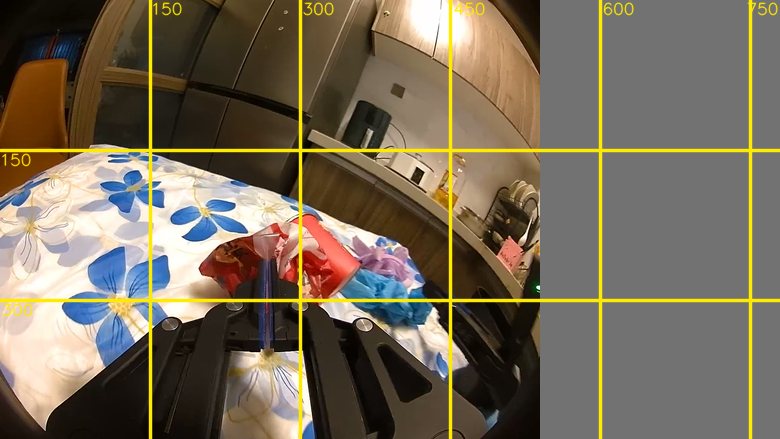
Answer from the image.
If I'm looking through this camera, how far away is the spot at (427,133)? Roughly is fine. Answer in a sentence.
As far as I can tell, the spot at (427,133) is 962mm from the camera.
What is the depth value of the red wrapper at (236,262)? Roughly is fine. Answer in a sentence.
The camera is separated from the red wrapper at (236,262) by 136mm.
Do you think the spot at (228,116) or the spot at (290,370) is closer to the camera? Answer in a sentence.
The nearer to the camera, of the spot at (228,116) and the spot at (290,370), is the spot at (290,370).
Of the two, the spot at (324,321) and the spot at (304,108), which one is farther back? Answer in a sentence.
Between the spot at (324,321) and the spot at (304,108), the object deeper in the scene is the spot at (304,108).
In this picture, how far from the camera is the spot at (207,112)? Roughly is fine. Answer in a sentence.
In this image, the depth of the spot at (207,112) is roughly 877mm.
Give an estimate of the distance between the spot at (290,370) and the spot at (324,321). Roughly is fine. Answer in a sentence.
The direct distance between the spot at (290,370) and the spot at (324,321) works out to 90mm.
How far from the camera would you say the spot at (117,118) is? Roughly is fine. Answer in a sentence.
The spot at (117,118) has a depth from the camera of 732mm.
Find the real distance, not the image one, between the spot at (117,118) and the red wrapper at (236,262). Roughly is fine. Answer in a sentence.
The distance from the spot at (117,118) to the red wrapper at (236,262) is 1070mm.
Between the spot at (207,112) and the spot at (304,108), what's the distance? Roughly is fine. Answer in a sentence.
The real-world distance between the spot at (207,112) and the spot at (304,108) is approximately 482mm.
